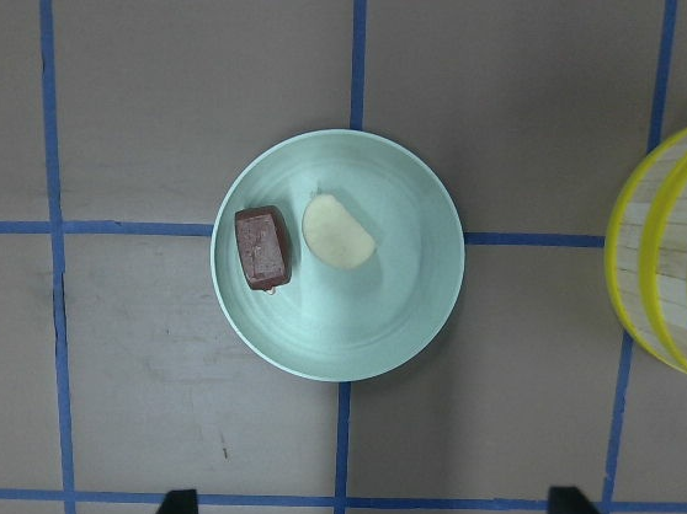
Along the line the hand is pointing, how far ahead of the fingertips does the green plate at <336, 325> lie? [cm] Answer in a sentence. The forward distance from the fingertips along the tool axis to the green plate at <336, 325> is 32 centimetres.
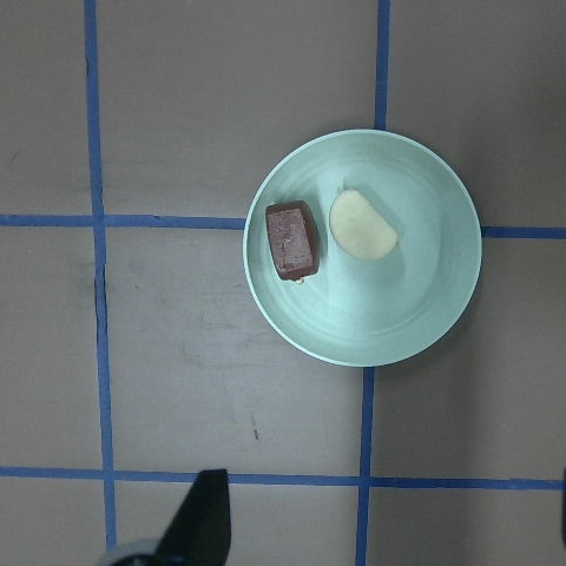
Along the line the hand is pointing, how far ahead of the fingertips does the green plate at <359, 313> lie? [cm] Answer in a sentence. The forward distance from the fingertips along the tool axis to the green plate at <359, 313> is 33 centimetres.
